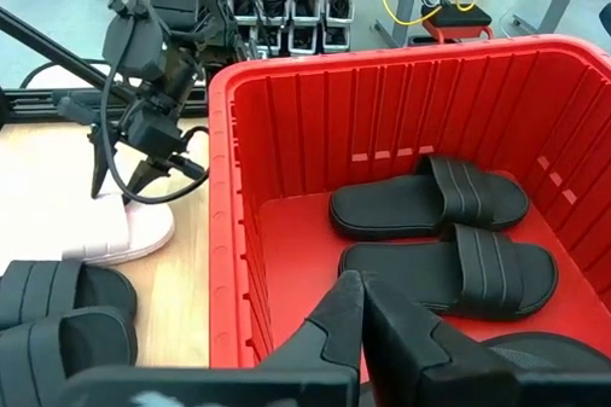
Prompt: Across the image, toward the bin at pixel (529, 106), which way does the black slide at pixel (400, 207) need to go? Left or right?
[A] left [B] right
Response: B

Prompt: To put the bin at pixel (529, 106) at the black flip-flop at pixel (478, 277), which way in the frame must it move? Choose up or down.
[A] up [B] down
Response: B

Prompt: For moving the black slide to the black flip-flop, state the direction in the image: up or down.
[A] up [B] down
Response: B

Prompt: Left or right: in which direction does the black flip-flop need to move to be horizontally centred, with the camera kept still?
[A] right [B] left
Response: B

